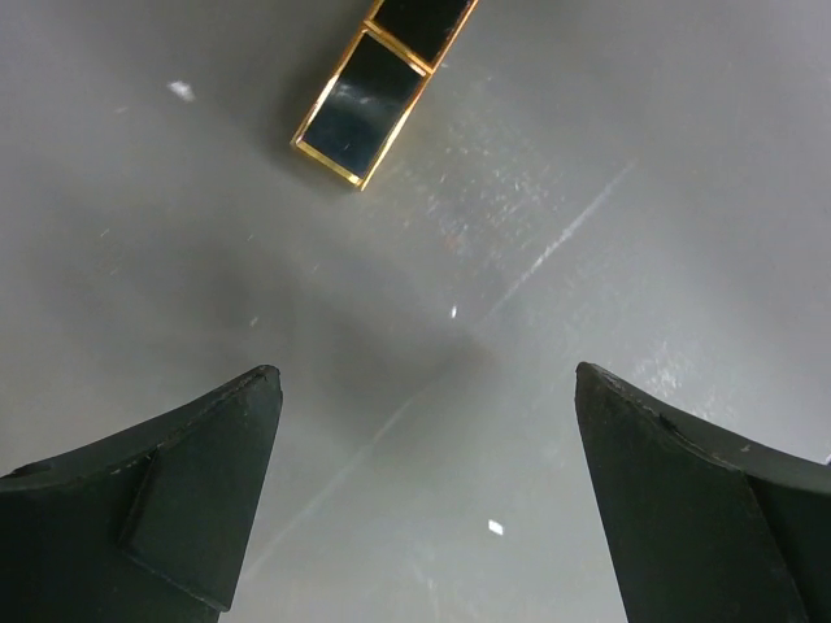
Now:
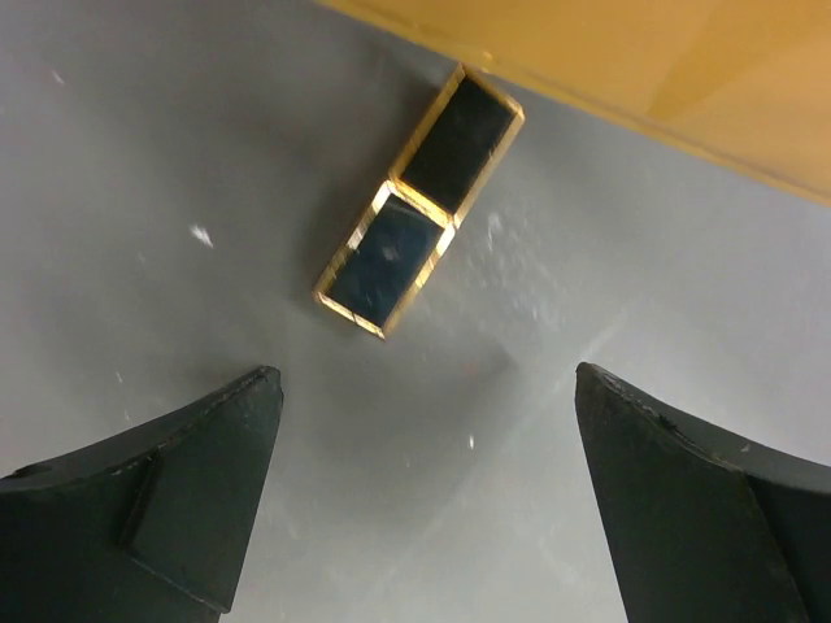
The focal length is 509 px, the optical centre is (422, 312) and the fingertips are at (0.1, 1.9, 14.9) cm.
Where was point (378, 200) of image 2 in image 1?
[354, 42]
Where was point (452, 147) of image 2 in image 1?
out of view
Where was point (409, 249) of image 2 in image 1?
[386, 94]
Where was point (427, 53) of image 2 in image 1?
out of view
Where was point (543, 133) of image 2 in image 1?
out of view
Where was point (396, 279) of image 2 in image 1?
[373, 125]
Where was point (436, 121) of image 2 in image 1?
out of view
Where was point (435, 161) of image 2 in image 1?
[411, 3]
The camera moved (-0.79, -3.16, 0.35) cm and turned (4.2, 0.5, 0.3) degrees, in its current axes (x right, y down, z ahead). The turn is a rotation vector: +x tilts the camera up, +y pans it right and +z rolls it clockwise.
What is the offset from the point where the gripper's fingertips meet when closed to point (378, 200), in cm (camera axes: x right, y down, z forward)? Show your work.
Match in image 1: (354, 42)
Lens distortion: small
Corrected for the turn = (354, 42) rotated by (-4.2, -0.5, -0.3) degrees = (351, 88)
Shift in y = 88 - 200 = -112 px
Pixels from centre = 88 - 312 = -224 px
Depth = (focal length × move down - pixels from centre × move ahead) / shift = (509 × (-3.16) - (-224) × 0.35) / (-112) = (-1608.44 - (-78.4)) / (-112) = -1530.04 / (-112) = 13.7 cm
Right of the camera = (x - centre x) × depth / focal length = (378 - 422) × 13.7 / 509 = -1.2 cm
Down from the camera = (y - centre y) × depth / focal length = (200 - 312) × 13.7 / 509 = -3.0 cm
From the fingertips = (right, down, depth) - fingertips = (-1.2, -3.0, 13.7) - (0.1, 1.9, 14.9) = (-1.3, -4.9, -1.2) cm
Between the fingers? no
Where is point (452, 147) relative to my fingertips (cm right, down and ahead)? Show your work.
Match in image 1: out of view, so can't triangulate
Estimated depth ≈ 13.5 cm
Right of the camera = (x - centre x) × depth / focal length = (452 - 422) × 13.5 / 509 = 0.8 cm
Down from the camera = (y - centre y) × depth / focal length = (147 - 312) × 13.5 / 509 = -4.4 cm
From the fingertips = (right, down, depth) - fingertips = (0.8, -4.4, 13.5) - (0.1, 1.9, 14.9) = (0.7, -6.3, -1.4) cm
Between the fingers? no
